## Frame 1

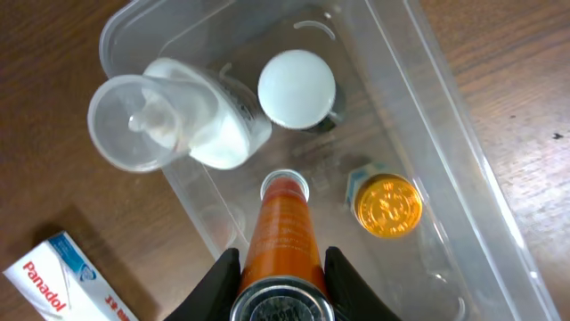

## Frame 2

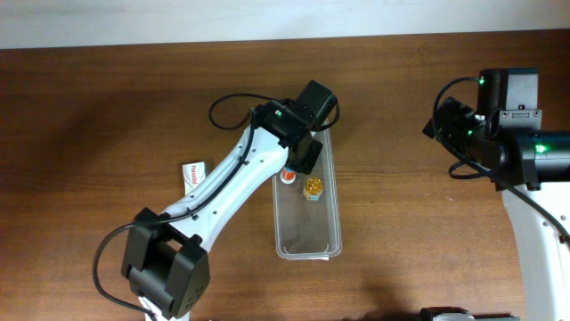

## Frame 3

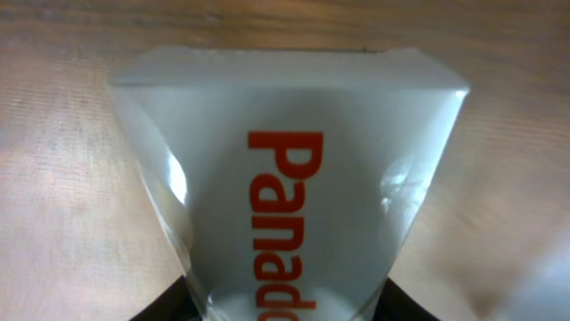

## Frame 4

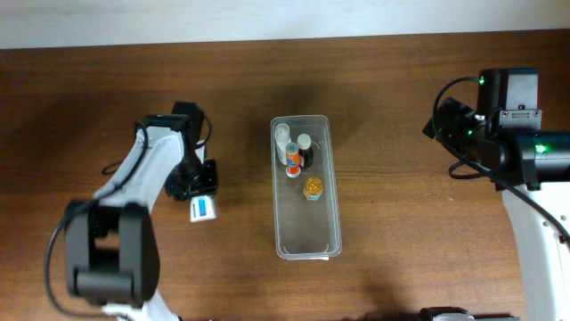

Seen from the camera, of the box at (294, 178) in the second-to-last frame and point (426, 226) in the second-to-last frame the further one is point (426, 226) in the second-to-last frame.
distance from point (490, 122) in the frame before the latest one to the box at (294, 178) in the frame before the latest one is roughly 13.0 cm
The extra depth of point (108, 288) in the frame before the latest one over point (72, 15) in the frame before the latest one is 9.4 cm.
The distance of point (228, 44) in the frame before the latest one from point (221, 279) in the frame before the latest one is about 9.0 cm.
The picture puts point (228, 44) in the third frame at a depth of 11.6 cm.
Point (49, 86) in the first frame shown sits 23.9 cm from the camera.
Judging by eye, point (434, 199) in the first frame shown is 23.0 cm from the camera.
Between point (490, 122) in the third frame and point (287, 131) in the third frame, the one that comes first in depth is point (287, 131) in the third frame.
